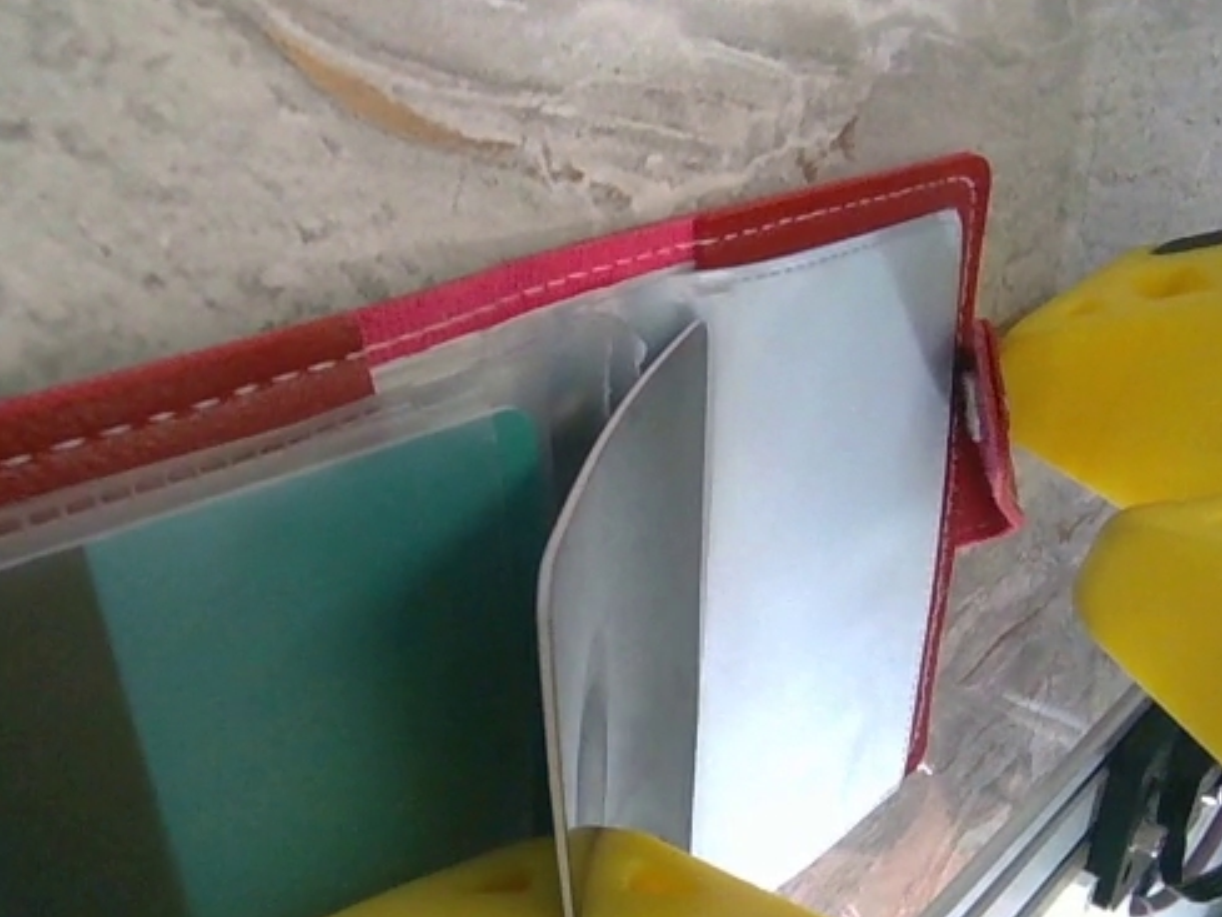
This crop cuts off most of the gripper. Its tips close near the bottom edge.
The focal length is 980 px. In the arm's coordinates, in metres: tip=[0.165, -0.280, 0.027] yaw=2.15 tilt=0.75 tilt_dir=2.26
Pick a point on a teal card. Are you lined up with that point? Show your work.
Teal card: at (323, 643)
Spot straight below the gripper: (501, 833)
Error right in the image ~ -0.017 m
Error up in the image ~ 0.028 m
Image right, in the arm's axes = (cos(yaw), sin(yaw)) = (cos(2.15), sin(2.15)) = (-0.547, 0.837)
Image up, in the arm's axes = (-sin(yaw), cos(yaw)) = (-0.837, -0.547)
Move = error right * image right + error up * image up = -0.017 * (-0.547, 0.837) + 0.028 * (-0.837, -0.547) = (-0.014, -0.030) m
Goal = tip + move = (0.165, -0.280) + (-0.014, -0.030) = (0.151, -0.310) m
Length of the move = sqrt((-0.014)**2 + (-0.030)**2) = 0.033 m
Lined up (within 0.02 m)? 0.033 >= 0.02, so no
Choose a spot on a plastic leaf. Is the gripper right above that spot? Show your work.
Plastic leaf: at (623, 593)
Spot straight below the gripper: (501, 833)
Error right in the image ~ 0.016 m
Error up in the image ~ 0.022 m
Image right, in the arm's axes = (cos(yaw), sin(yaw)) = (cos(2.15), sin(2.15)) = (-0.547, 0.837)
Image up, in the arm's axes = (-sin(yaw), cos(yaw)) = (-0.837, -0.547)
Move = error right * image right + error up * image up = 0.016 * (-0.547, 0.837) + 0.022 * (-0.837, -0.547) = (-0.027, 0.001) m
Goal = tip + move = (0.165, -0.280) + (-0.027, 0.001) = (0.138, -0.279) m
Length of the move = sqrt((-0.027)**2 + 0.001**2) = 0.027 m
Lined up (within 0.02 m)? 0.027 >= 0.02, so no
